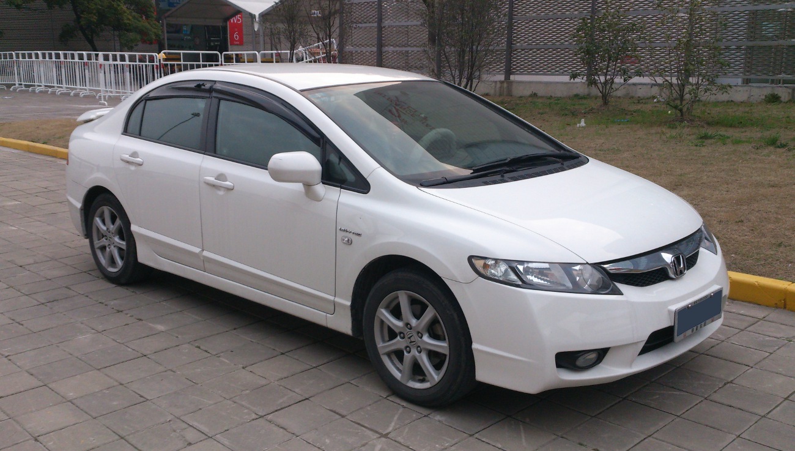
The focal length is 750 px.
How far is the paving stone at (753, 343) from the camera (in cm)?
455.1
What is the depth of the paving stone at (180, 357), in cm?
439.5
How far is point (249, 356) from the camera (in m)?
4.42
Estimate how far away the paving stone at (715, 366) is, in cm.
419.9
